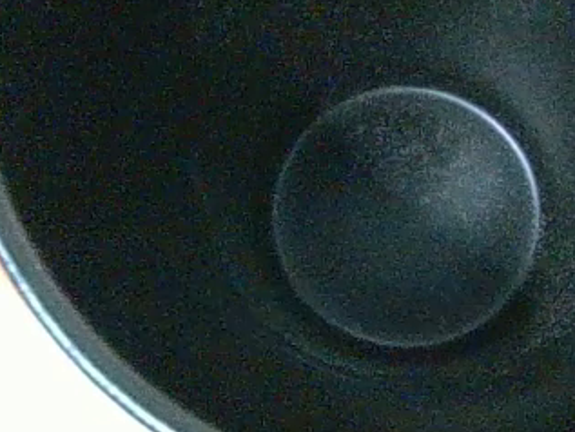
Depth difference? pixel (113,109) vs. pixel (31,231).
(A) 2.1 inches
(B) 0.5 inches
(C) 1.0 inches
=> (C)
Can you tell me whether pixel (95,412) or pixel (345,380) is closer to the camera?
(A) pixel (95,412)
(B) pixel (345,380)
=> (B)
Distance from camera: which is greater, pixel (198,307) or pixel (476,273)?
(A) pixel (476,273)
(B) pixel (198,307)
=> (A)
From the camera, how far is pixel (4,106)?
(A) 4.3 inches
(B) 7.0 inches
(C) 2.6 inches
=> (C)
